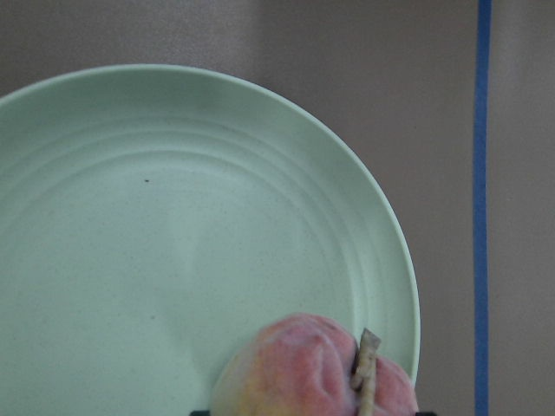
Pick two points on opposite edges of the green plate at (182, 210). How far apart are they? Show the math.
Actual size ≈ 14.7 cm
Edges: (209, 72), (209, 391)
Size in the image = 391 − 72 = 319 px
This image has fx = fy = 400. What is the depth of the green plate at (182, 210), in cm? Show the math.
Distance = focal length × actual size / size in the image = 400 × 14.7 / 319 = 18.4 cm
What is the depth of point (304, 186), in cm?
20.4
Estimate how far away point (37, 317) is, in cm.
16.9
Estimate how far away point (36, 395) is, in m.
0.167
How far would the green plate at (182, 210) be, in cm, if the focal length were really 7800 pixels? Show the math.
Distance = focal length × actual size / size in the image = 7800 × 14.7 / 319 = 359.4 cm
